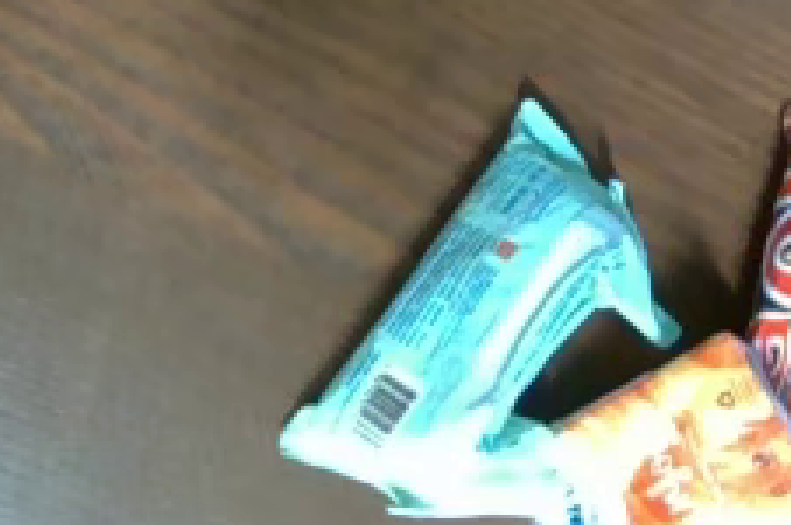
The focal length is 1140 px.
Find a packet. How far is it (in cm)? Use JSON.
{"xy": [537, 260], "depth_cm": 31.5}
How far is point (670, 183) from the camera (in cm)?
36.8
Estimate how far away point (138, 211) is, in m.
0.342
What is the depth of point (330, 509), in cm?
34.1
